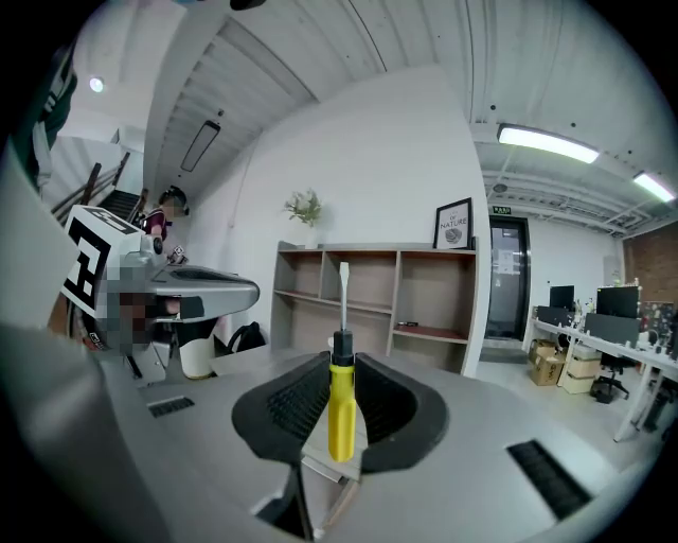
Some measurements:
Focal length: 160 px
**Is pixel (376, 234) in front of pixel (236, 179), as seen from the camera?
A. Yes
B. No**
A. Yes

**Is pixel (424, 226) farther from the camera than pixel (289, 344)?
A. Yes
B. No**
B. No

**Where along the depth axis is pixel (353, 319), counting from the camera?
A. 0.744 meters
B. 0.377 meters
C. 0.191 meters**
A. 0.744 meters

